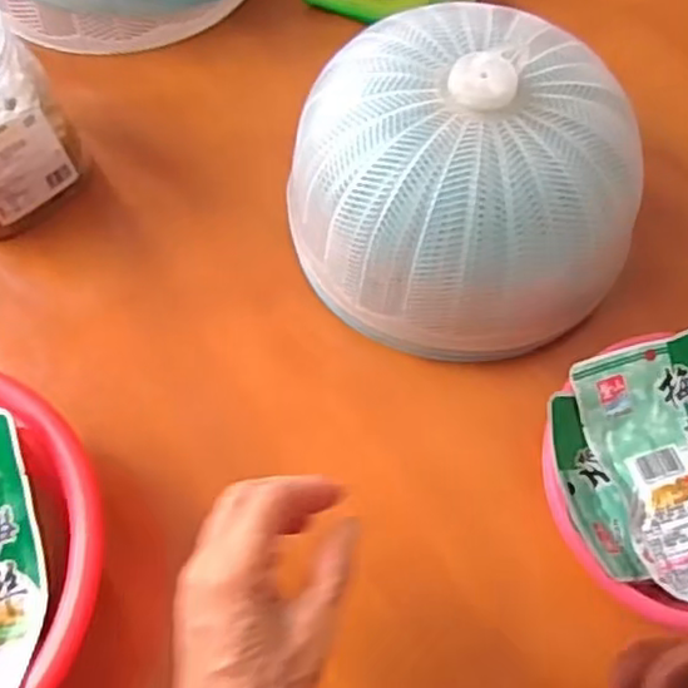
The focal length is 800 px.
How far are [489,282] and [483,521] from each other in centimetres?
14.8

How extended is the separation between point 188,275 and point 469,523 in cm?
26.5

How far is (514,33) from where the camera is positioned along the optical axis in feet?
1.638

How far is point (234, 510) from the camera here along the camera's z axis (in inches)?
14.83

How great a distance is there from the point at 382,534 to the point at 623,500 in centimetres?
14.7

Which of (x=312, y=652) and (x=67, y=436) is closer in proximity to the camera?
(x=312, y=652)

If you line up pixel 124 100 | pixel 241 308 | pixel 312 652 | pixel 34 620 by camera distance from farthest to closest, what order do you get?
pixel 124 100
pixel 241 308
pixel 34 620
pixel 312 652

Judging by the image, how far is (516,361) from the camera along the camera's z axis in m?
0.534

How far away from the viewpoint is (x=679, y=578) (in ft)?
1.464

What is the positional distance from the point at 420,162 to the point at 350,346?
0.486 ft

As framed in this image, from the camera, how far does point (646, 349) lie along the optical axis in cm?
47.6

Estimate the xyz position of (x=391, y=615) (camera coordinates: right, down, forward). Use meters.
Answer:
(0.029, 0.159, 0.481)

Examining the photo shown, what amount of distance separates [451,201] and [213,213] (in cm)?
21.7

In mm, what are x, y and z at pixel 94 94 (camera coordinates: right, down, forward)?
(-200, -202, 652)

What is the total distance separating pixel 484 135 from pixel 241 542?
26.3 cm

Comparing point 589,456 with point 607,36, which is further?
point 607,36

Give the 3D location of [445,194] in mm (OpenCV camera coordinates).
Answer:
(59, -86, 452)

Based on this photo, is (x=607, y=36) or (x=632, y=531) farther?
(x=607, y=36)

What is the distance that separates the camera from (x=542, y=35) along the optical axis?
0.502 meters

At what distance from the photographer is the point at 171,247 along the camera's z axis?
595mm

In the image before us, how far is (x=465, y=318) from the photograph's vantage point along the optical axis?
49.1 centimetres

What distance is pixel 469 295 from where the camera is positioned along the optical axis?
1.559 ft

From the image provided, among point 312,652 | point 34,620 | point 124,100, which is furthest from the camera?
point 124,100
